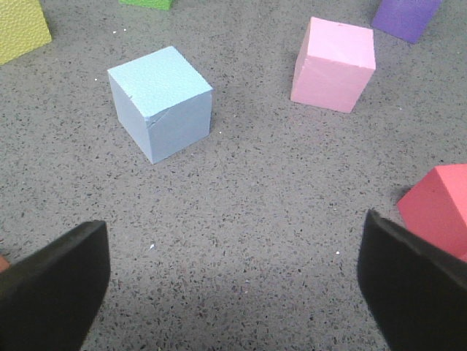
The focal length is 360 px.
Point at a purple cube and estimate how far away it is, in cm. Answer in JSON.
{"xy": [405, 16], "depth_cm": 43.1}
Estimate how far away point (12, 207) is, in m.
0.271
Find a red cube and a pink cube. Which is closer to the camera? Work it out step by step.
Red cube: at (438, 208), depth ≈ 26.3 cm
Pink cube: at (335, 65), depth ≈ 32.3 cm
Comparison: 26.3 < 32.3
Closer to the camera: red cube
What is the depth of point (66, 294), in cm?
7.9
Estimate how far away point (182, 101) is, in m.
0.271
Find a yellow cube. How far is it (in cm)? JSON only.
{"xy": [21, 30], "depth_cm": 34.5}
